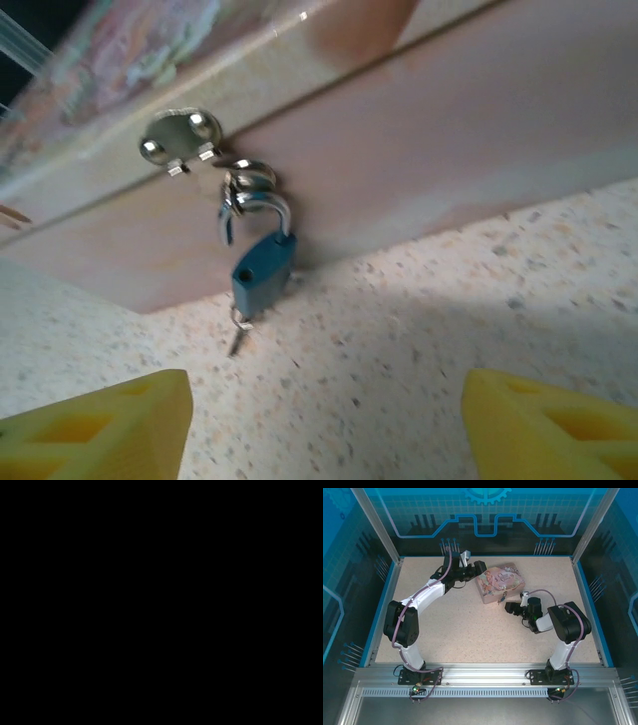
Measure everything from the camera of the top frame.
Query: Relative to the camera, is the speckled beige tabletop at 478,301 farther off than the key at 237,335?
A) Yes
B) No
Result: B
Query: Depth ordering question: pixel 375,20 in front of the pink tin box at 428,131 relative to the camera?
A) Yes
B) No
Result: A
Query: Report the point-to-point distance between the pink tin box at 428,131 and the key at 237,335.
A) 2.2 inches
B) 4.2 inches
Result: B
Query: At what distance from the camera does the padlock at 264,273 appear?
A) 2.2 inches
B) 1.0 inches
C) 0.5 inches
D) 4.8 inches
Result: D
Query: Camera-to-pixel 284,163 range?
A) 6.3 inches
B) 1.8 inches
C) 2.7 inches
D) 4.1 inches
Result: D
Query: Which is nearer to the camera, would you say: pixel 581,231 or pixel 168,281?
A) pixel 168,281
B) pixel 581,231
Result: B
